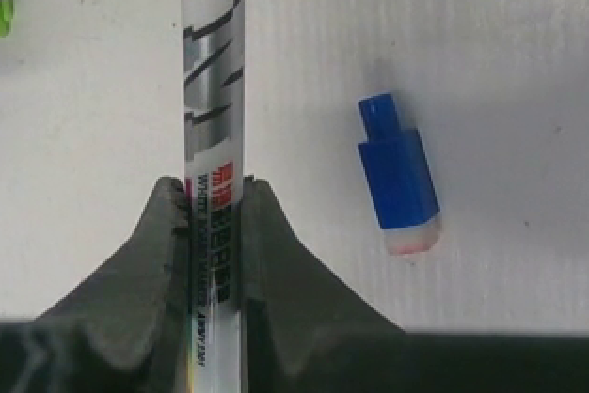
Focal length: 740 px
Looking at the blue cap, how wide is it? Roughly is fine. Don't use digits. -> fifteen millimetres
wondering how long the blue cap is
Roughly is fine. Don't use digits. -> thirty-three millimetres
